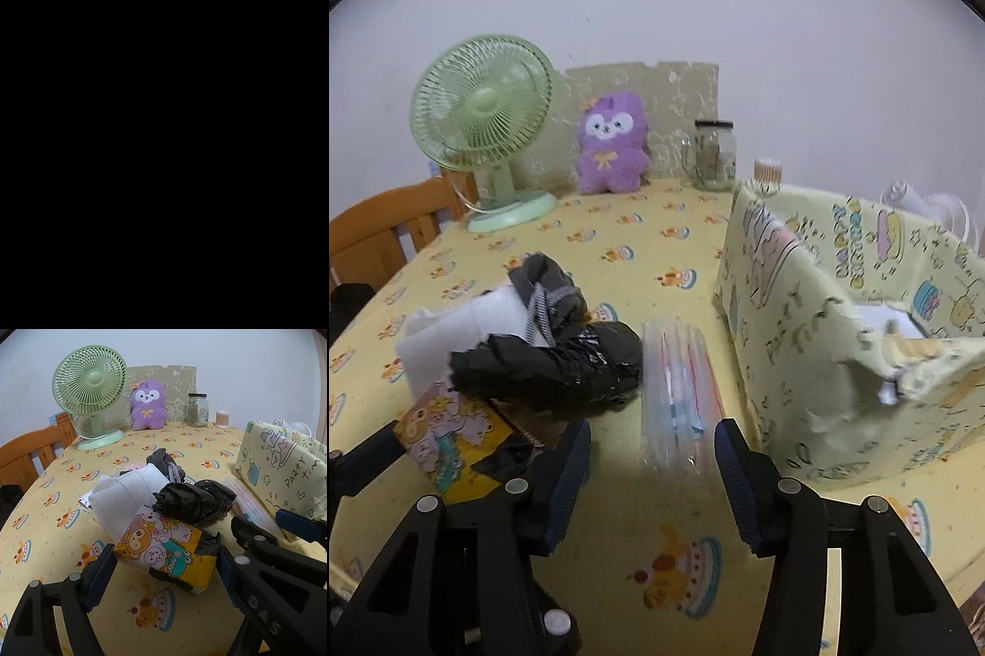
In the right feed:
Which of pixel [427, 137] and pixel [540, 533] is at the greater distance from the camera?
Pixel [427, 137]
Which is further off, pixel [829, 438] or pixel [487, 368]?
Pixel [487, 368]
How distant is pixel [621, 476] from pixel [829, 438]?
9.8 centimetres
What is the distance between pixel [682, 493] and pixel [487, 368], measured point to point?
10.3 centimetres
